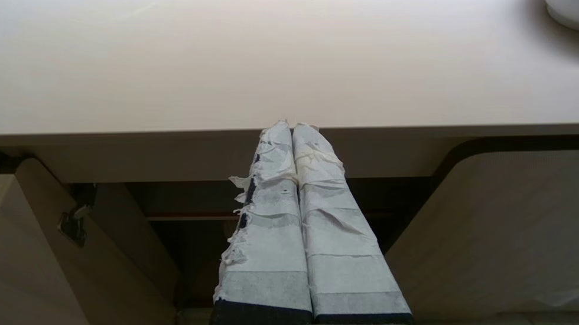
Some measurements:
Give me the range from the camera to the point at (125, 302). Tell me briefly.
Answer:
From the lens, the point at (125, 302) is about 54.5cm away.
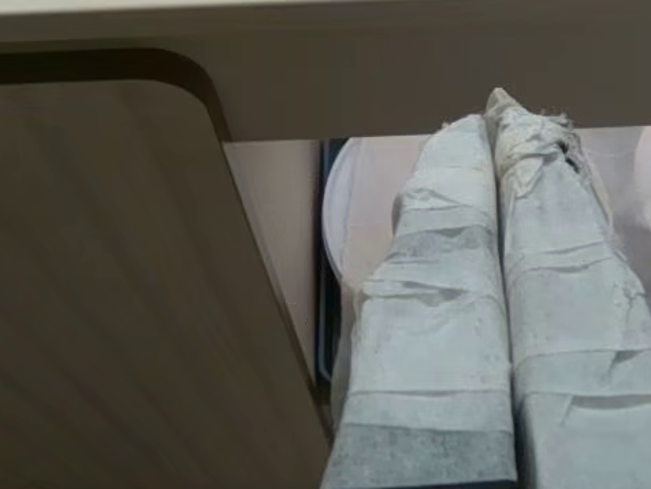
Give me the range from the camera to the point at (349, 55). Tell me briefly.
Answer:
From the lens, the point at (349, 55) is about 33.7cm away.
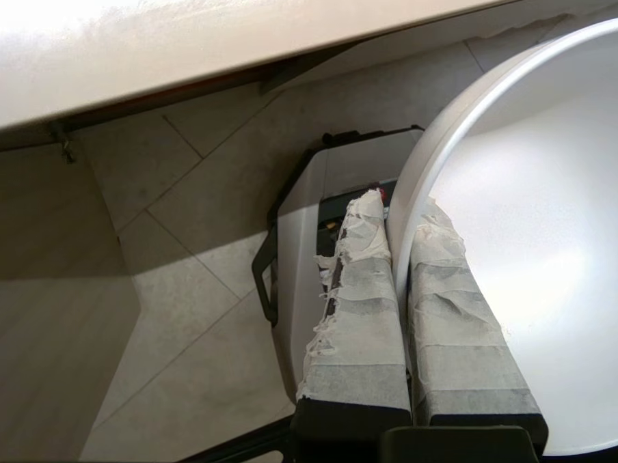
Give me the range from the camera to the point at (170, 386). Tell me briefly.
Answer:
From the lens, the point at (170, 386) is about 117.9cm away.
